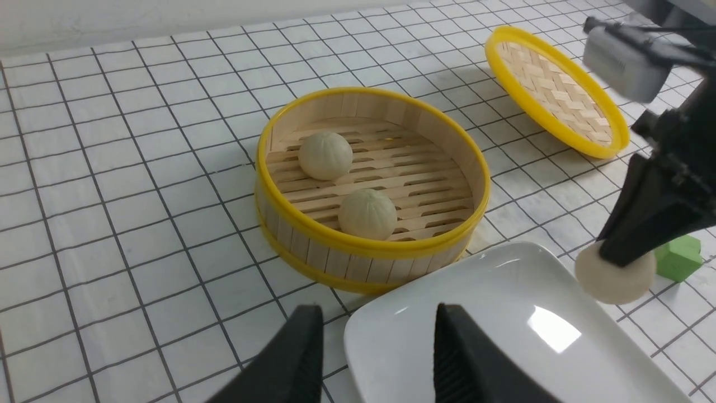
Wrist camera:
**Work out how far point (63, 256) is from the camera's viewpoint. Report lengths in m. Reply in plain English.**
From the viewpoint of this photo, point (63, 256) is 0.415 m away.

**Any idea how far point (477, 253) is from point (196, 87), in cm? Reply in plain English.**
Going straight from point (477, 253) to point (196, 87) covers 36.7 cm.

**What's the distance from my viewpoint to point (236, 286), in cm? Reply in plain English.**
The distance between the lens and point (236, 286) is 42.3 cm.

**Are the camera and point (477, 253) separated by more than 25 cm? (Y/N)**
Y

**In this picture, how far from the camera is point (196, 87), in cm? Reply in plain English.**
The camera sees point (196, 87) at a depth of 58.2 cm.

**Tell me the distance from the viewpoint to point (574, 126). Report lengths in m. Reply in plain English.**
The camera sees point (574, 126) at a depth of 0.639 m.

